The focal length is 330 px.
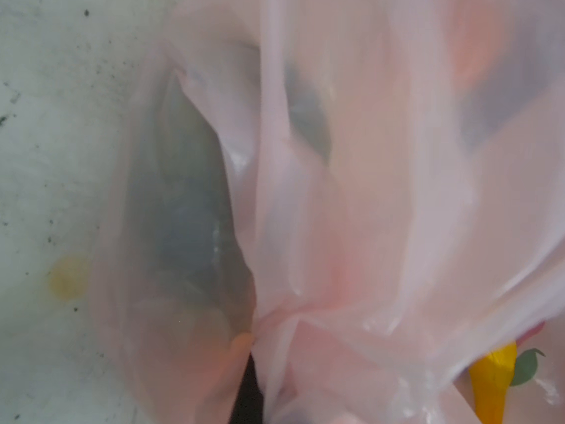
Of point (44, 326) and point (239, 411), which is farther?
point (44, 326)

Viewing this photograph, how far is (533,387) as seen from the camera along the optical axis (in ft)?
0.659

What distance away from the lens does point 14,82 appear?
0.096 meters

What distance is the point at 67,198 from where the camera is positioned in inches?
4.14

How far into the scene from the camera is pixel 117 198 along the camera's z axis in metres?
0.114

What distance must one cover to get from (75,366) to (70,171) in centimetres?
5.8

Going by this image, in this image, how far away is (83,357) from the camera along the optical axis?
0.364 feet

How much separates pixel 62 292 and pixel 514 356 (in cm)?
22.5

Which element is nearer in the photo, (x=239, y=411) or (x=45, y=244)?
(x=239, y=411)

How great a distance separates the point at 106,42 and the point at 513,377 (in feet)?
0.826

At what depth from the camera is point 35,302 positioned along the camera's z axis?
0.337ft

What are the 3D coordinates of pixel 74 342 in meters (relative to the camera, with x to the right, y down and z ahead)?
(-0.067, 0.038, 0.109)

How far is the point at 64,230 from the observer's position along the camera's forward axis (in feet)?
0.346

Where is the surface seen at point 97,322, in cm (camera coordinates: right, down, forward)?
(-6.1, 3.3, 11.2)

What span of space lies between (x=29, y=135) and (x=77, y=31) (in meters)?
0.036

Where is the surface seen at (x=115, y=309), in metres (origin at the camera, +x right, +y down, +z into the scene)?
(-0.058, 0.031, 0.116)

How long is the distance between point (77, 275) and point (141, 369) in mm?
38

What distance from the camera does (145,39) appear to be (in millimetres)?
115

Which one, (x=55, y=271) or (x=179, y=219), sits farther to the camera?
(x=179, y=219)

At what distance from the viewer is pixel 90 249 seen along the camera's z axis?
0.110 m

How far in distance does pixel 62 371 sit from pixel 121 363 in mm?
17
